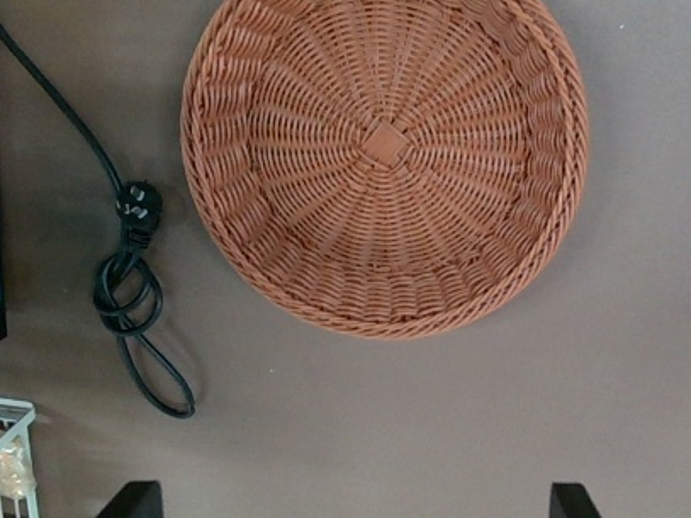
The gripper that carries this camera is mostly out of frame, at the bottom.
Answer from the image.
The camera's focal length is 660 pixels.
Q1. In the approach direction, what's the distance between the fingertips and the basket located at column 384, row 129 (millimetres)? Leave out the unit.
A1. 361

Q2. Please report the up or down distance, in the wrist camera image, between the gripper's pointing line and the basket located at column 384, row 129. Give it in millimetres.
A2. up: 110

